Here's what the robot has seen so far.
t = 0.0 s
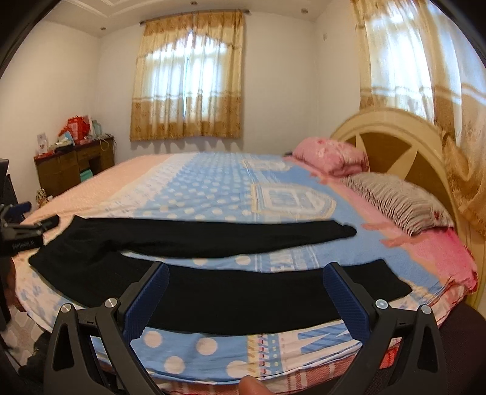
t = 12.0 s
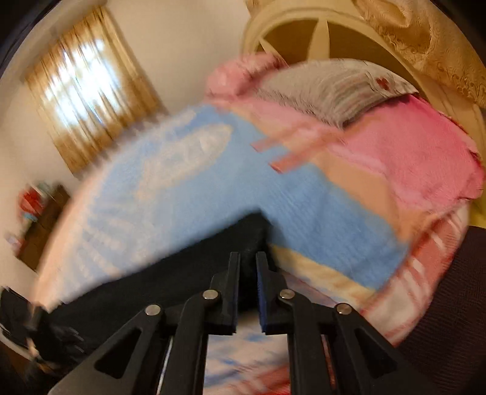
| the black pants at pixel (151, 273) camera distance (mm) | 240 |
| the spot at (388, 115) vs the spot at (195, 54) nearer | spot at (388, 115) |
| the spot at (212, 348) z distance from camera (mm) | 126 |
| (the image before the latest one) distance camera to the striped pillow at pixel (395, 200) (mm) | 566 |
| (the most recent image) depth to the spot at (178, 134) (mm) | 752 |
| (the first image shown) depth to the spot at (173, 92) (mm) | 1931 |
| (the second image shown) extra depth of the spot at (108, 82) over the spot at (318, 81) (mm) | 957 |
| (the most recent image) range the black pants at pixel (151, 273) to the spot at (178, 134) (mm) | 686 |
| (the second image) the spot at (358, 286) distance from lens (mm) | 110 |
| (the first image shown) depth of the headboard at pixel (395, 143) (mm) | 830 |
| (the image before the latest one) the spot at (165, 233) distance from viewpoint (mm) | 436 |
